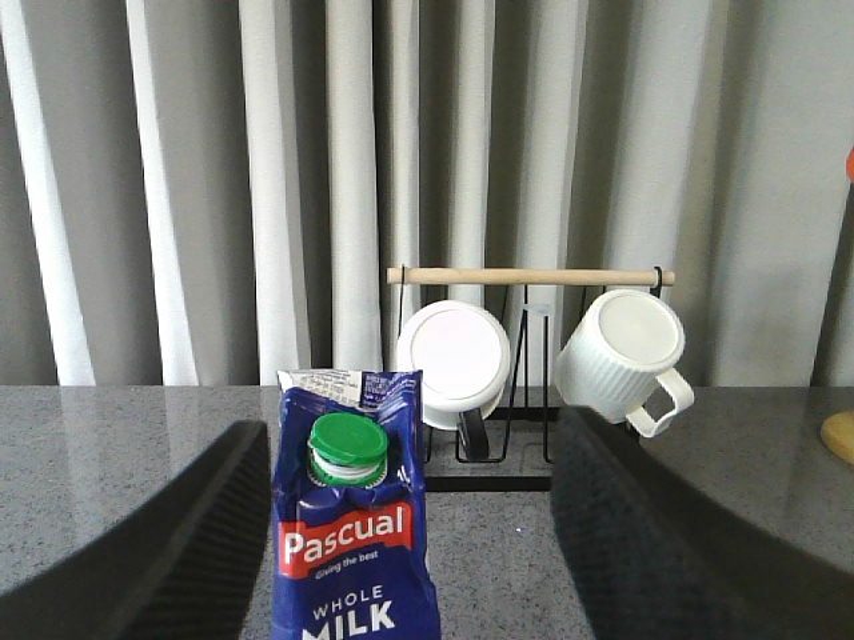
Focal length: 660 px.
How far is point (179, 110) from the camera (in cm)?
64.4
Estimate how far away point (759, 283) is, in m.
0.719
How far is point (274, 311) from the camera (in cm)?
69.7
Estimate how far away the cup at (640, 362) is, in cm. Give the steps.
True span ~ 9.0 cm
Edges: (573, 334), (686, 381)
Apparent span = sqrt((686 - 573)**2 + (381 - 334)**2) = 122 px
Depth = focal length * true span / apparent span = 660 * 9.0 / 122 = 48.7 cm
